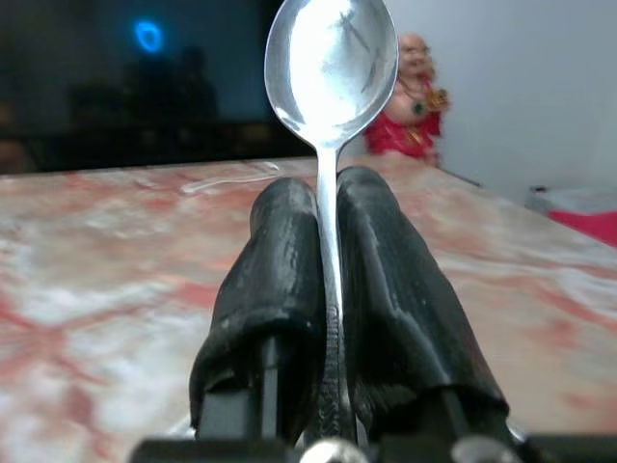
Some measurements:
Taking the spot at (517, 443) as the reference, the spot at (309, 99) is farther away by 5.7 centimetres.
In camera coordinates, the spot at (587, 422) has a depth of 22.6 centimetres.
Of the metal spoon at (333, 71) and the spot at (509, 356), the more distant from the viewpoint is the spot at (509, 356).
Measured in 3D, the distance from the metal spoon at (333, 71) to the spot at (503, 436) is 10.1 centimetres.
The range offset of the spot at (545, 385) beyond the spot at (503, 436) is 18.9 centimetres.
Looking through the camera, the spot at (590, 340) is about 29.5 centimetres away.
